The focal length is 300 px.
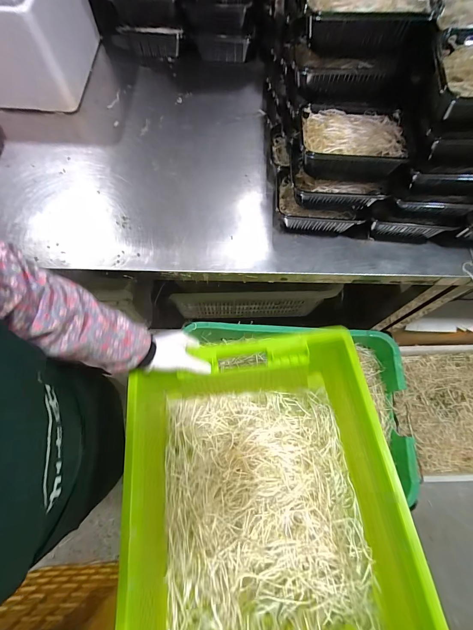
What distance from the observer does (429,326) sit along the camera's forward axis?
1029mm

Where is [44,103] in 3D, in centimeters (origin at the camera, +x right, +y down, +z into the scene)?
(-45.0, -49.6, 70.4)

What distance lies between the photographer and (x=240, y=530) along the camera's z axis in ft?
1.801

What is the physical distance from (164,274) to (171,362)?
19.3 cm

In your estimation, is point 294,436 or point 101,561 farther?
point 101,561

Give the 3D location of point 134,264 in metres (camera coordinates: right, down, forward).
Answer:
(-0.208, -0.102, 0.613)

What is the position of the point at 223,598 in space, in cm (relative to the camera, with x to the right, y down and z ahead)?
(-2.3, 48.4, 51.3)

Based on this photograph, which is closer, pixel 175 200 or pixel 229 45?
pixel 175 200

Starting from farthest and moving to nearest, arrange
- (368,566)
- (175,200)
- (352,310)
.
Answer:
(352,310), (175,200), (368,566)

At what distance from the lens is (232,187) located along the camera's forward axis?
69.0 cm

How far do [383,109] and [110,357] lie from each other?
0.613 m

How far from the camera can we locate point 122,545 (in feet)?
1.356

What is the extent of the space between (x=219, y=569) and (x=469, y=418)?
0.948 metres

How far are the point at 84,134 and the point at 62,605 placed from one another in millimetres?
1209

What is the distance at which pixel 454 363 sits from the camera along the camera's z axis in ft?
3.629

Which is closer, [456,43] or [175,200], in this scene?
[456,43]

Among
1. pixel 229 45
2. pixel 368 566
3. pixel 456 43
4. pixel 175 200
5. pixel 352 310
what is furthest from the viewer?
pixel 352 310

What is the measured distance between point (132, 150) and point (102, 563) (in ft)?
4.413

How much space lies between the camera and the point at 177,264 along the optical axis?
24.51 inches

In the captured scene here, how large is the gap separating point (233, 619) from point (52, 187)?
916 millimetres

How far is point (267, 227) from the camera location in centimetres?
65.9

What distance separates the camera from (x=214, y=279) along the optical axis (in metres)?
0.638

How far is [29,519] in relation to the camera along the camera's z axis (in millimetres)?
266
